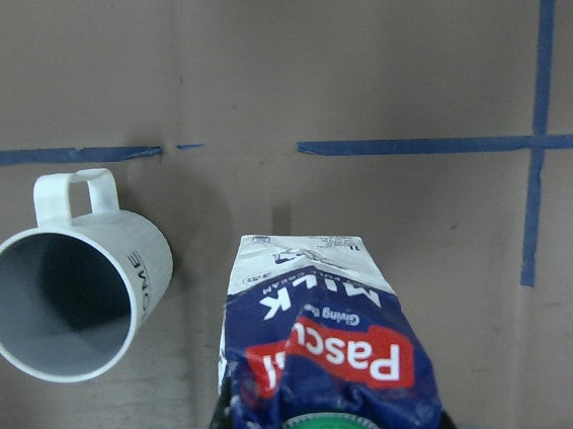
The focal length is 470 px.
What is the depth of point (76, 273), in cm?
32.2
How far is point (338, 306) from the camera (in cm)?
15.7
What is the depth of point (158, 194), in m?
0.33
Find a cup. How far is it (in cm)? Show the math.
Pixel: (69, 288)
Edges: (19, 367), (119, 206)
Span in the image = √((119 − 19)² + (367 − 206)²) = 190 px
True span ≈ 11.5 cm
Distance = focal length × true span ÷ span in the image = 470 × 11.5 ÷ 190 = 28.4 cm
